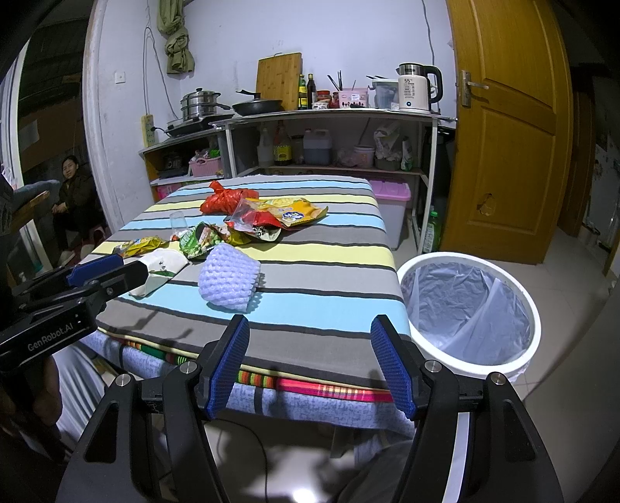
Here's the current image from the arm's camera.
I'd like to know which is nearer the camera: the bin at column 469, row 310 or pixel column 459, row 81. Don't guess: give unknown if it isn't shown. The bin at column 469, row 310
